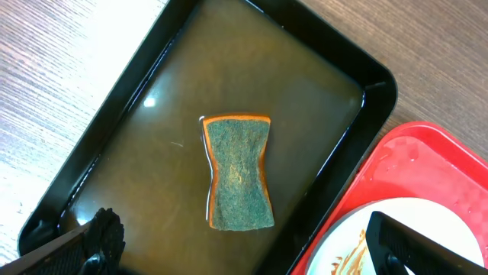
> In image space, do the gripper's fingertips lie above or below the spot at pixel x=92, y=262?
above
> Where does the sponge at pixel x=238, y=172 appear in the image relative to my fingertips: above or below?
above
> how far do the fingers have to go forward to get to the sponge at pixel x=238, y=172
0.091 m
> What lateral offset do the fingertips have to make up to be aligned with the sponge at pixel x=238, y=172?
0.004 m to the left
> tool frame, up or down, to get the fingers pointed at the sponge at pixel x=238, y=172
down
